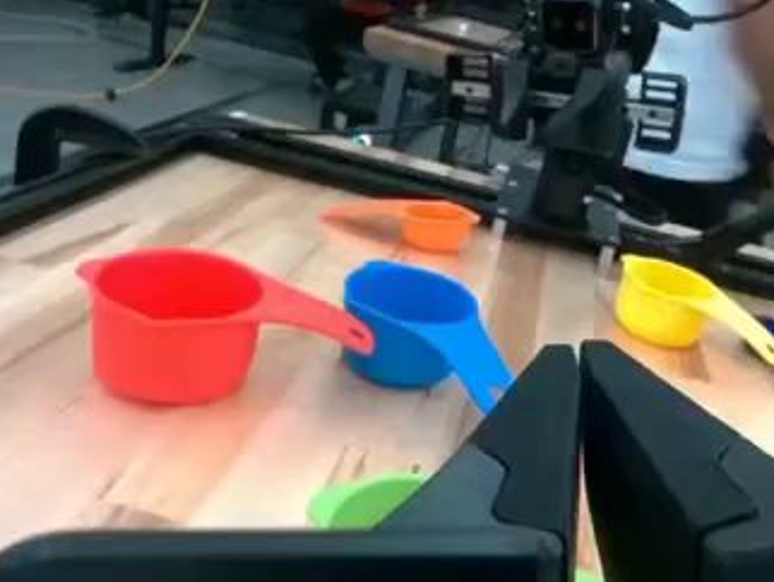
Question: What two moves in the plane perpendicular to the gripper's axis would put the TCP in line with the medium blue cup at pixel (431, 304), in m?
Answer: It's 0.058 metres left and 0.149 metres down in the gripper's frame.

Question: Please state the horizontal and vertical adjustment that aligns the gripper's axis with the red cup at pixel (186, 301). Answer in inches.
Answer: The alignment correction needed for the red cup at pixel (186, 301) in the gripper's own frame is 7.4 inches left and 4.8 inches down.

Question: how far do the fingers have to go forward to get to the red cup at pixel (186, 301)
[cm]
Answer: Around 29.4 centimetres to go.

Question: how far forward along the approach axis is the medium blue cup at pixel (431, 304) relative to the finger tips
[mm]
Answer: It's 353 millimetres.

